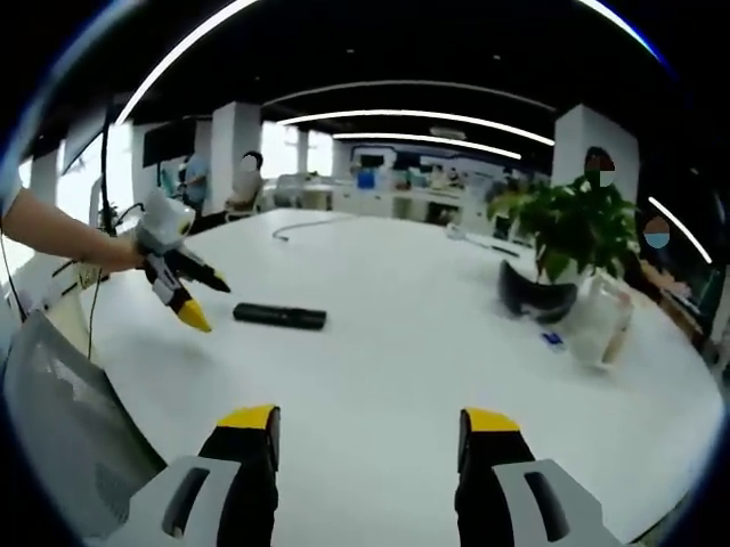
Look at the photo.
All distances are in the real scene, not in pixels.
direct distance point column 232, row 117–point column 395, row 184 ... 2.87 m
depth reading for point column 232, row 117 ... 2.62 m
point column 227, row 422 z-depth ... 0.08 m
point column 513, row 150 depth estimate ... 3.62 m
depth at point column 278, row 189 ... 2.73 m
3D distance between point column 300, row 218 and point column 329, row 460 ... 1.02 m
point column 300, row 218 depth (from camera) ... 1.03 m
